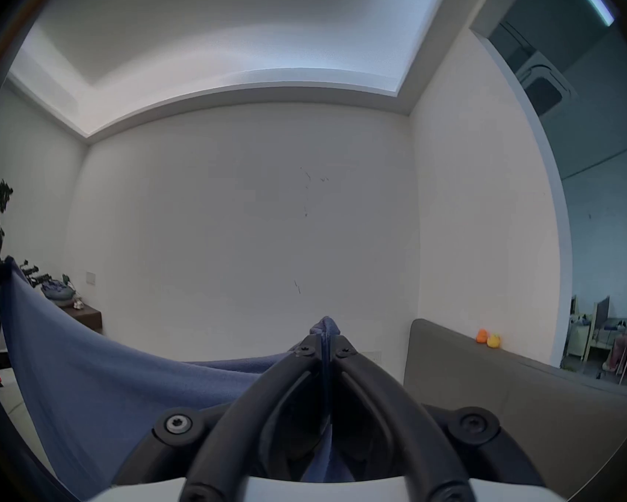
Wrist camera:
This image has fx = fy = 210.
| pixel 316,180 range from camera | 1156 mm |
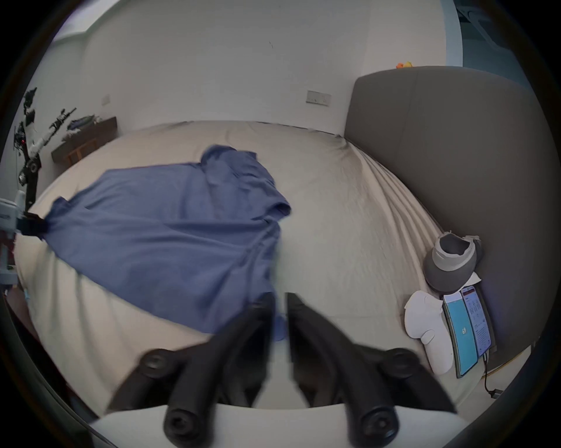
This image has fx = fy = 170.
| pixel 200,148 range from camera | 529 mm |
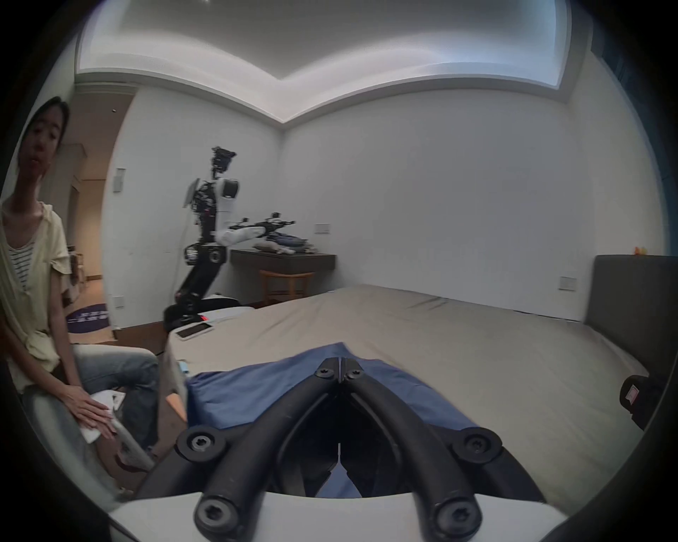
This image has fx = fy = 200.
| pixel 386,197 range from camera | 1547 mm |
